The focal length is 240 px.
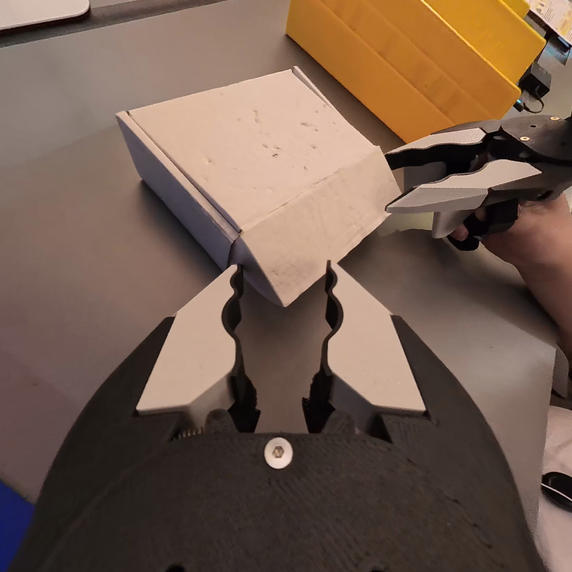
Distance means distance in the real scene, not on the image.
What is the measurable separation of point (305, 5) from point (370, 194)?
28.1 centimetres

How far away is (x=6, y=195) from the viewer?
15.6cm

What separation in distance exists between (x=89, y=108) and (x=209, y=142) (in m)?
0.131

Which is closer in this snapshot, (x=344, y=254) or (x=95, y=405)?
(x=95, y=405)

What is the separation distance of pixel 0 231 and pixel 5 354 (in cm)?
7.7

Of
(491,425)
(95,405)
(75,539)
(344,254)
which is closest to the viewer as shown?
(75,539)

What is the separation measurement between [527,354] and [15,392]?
429 millimetres

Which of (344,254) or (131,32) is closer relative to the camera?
(344,254)

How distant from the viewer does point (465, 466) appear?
0.168 feet

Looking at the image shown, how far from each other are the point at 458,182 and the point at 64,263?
27.4 centimetres

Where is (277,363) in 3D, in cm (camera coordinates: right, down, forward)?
(-0.6, 5.7, 17.6)

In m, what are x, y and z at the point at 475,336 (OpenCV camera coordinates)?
(0.195, 0.052, 0.247)

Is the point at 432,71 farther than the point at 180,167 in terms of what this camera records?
Yes

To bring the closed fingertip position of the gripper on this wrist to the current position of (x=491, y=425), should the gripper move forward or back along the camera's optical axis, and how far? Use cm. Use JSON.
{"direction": "forward", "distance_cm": 6.4}

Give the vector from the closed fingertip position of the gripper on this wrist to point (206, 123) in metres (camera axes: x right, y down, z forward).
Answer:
(-0.052, -0.091, 0.004)

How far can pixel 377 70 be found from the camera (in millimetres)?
284

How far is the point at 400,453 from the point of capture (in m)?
0.050

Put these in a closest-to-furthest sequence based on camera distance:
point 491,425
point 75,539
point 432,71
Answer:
point 75,539 → point 491,425 → point 432,71

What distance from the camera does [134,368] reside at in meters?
0.073

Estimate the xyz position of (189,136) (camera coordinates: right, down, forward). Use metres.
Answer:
(-0.060, -0.092, 0.149)

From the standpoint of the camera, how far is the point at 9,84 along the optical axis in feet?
0.594

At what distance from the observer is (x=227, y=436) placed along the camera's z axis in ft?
0.174

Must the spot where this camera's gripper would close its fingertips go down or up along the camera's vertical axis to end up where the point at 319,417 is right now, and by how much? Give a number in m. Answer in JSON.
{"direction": "down", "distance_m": 0.109}

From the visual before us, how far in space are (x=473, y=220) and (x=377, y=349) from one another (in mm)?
225

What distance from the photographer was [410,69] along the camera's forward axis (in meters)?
0.266

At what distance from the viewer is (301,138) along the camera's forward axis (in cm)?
17.7

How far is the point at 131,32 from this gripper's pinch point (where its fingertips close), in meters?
0.292
